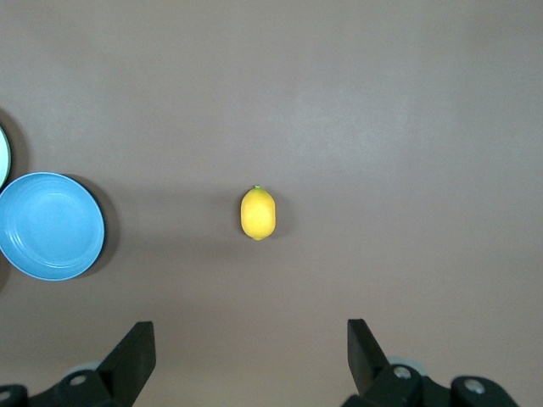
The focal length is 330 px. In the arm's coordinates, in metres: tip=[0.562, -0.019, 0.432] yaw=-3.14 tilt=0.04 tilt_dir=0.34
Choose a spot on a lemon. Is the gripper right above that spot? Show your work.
Lemon: at (257, 203)
Spot straight below the gripper: (272, 212)
Gap right in the image ≈ -0.024 m
Gap up in the image ≈ 0.016 m
Image right, in the arm's axes = (cos(yaw), sin(yaw)) = (cos(-3.14), sin(-3.14)) = (-1.000, -0.002)
Image up, in the arm's axes = (-sin(yaw), cos(yaw)) = (0.002, -1.000)
Move = gap right × image right + gap up × image up = -0.024 × (-1.000, -0.002) + 0.016 × (0.002, -1.000) = (0.024, -0.016) m
Target = tip + move = (0.562, -0.019) + (0.024, -0.016) = (0.586, -0.035) m
Distance to move = √(0.024² + (-0.016)²) = 0.029 m
Lined up (within 0.02 m)? 0.029 ≥ 0.02, so no
